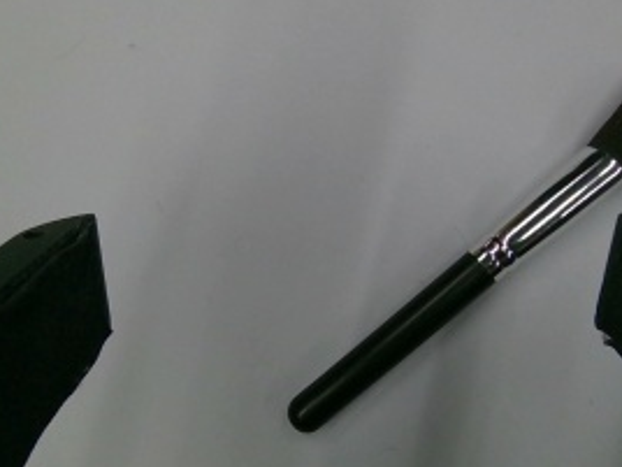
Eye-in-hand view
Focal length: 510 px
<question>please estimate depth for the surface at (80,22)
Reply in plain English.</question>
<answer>It's about 20.3 cm away.</answer>
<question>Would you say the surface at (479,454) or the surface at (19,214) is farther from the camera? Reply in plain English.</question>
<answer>The surface at (19,214).</answer>
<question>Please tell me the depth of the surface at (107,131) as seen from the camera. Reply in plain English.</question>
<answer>The depth is 19.2 cm.</answer>
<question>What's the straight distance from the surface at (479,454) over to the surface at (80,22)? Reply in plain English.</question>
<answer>About 21.4 cm apart.</answer>
